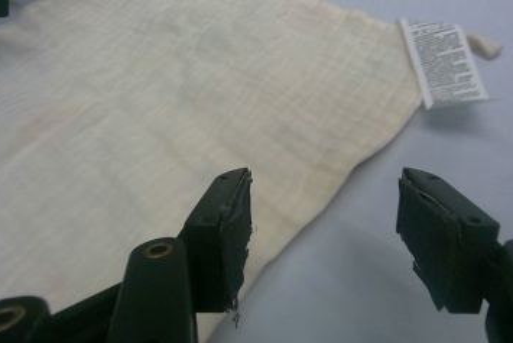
(1) Wider than 2 inches? I mean the label. Answer yes or no.
Solution: no
(2) Estimate the distance between the camera and the label. Use inches. Leave out the unit.
Solution: 7.2
(3) Report the depth value at the towel. Use inches. Leave out the unit.
Solution: 7.2
